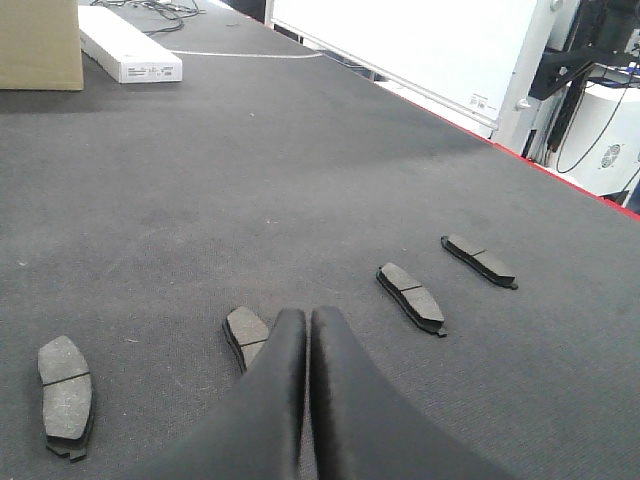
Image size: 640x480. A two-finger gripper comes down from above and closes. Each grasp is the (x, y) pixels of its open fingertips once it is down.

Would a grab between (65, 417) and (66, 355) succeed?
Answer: No

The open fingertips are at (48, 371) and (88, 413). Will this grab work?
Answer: No

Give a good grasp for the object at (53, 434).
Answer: [[26, 402], [106, 381]]

